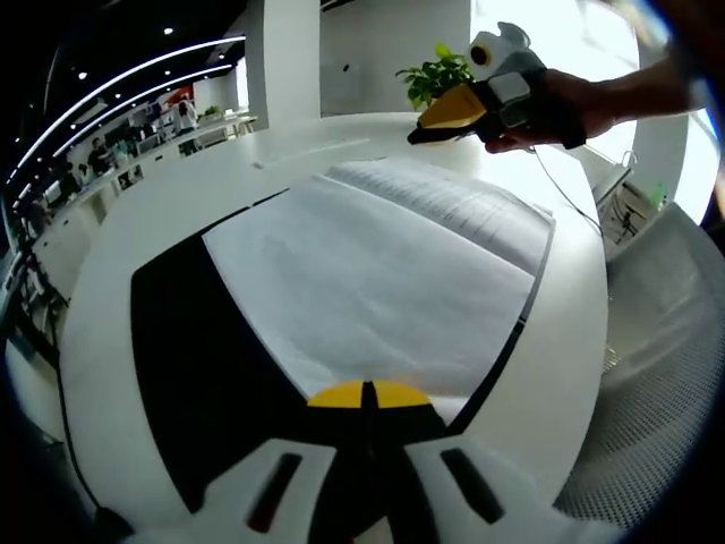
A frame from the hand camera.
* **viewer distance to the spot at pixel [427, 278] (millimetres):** 177
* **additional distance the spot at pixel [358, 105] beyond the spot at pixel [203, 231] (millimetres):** 2475
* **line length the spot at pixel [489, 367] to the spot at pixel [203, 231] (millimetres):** 316
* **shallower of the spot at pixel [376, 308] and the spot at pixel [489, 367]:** spot at pixel [489, 367]
